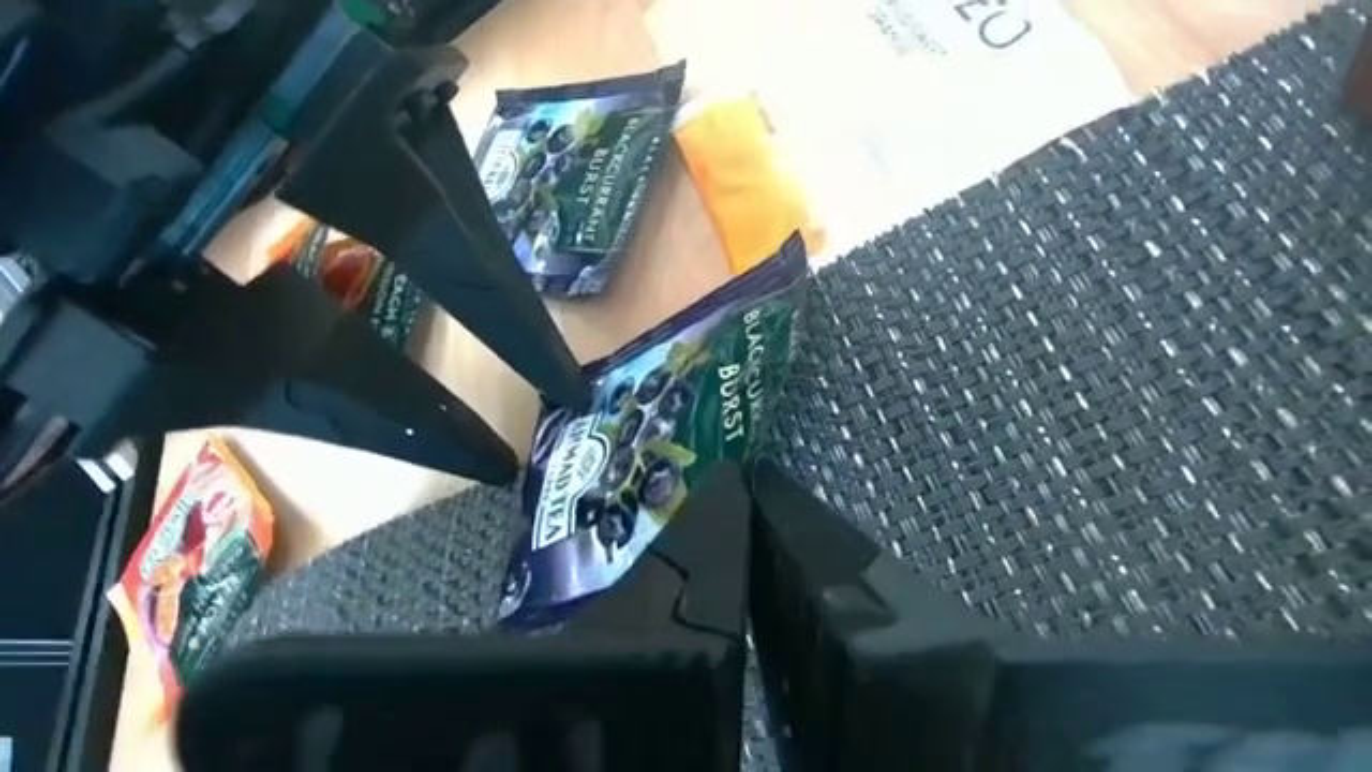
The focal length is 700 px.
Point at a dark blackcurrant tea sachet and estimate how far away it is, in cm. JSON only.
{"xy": [642, 438], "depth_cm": 14.0}
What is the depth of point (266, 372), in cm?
13.6
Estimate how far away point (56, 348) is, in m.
0.121
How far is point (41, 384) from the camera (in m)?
0.123
